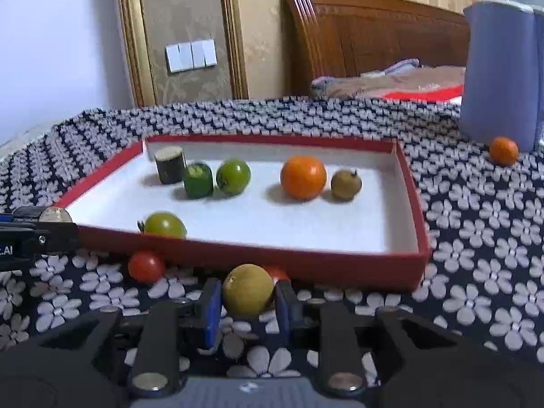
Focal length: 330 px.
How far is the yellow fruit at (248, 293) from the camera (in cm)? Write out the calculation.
Real size ≈ 2.4 cm
Opposite edges: (248, 264), (248, 318)
Size in pixels = 318 - 264 = 54 px
Depth = focal length × real size / size in pixels = 330 × 2.4 / 54 = 14.7 cm
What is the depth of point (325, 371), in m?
0.06
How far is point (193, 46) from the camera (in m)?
1.03
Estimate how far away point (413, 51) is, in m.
1.46
